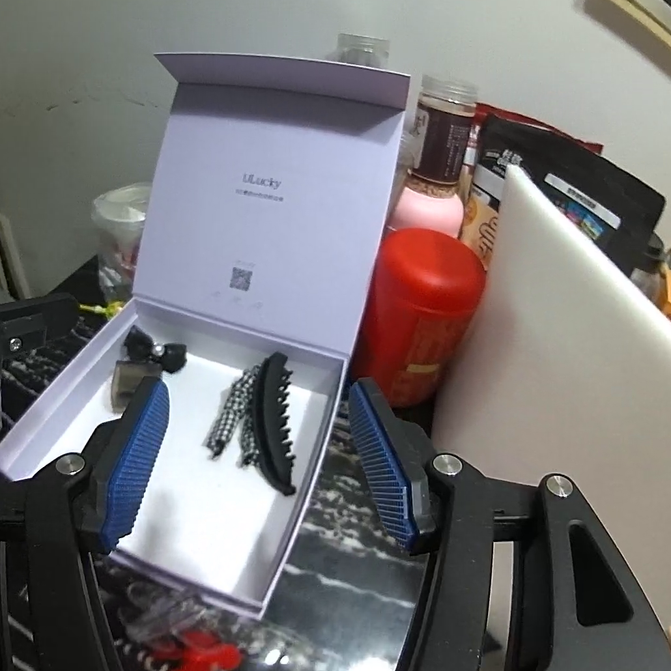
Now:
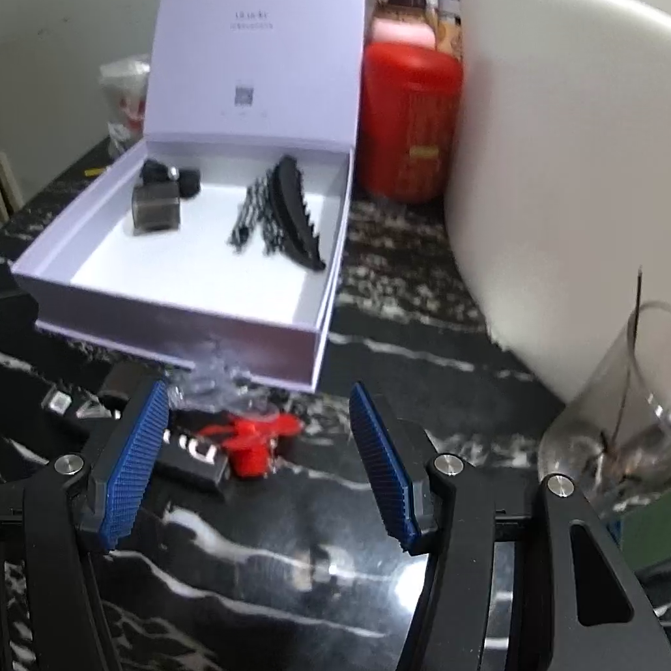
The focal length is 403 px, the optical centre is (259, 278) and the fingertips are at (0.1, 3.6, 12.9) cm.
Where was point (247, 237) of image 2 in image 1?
[223, 448]
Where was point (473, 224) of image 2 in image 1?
[459, 442]
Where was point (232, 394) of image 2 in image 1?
[186, 614]
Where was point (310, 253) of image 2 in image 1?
[282, 479]
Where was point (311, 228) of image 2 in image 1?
[288, 448]
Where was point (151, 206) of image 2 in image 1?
[133, 375]
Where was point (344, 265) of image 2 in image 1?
[316, 489]
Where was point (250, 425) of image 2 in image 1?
[196, 656]
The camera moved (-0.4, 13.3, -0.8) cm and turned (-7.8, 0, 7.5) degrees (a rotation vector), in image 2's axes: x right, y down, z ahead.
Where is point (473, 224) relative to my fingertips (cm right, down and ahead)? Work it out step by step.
Match in image 1: (459, 442)
Lens distortion: too large to triangulate
Estimated depth ~ 28.9 cm
Right of the camera ~ 17.1 cm
Down from the camera ~ -4.3 cm
From the fingertips = (right, down, depth) - fingertips = (17.1, -4.3, 28.9) - (0.1, 3.6, 12.9) = (17.0, -7.9, 16.0) cm
Between the fingers? no
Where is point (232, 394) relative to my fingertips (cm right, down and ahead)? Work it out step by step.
Match in image 1: (186, 614)
Lens distortion: too large to triangulate
Estimated depth ~ 22.3 cm
Right of the camera ~ -1.5 cm
Down from the camera ~ 6.6 cm
From the fingertips = (right, down, depth) - fingertips = (-1.5, 6.6, 22.3) - (0.1, 3.6, 12.9) = (-1.6, 3.0, 9.4) cm
Between the fingers? no
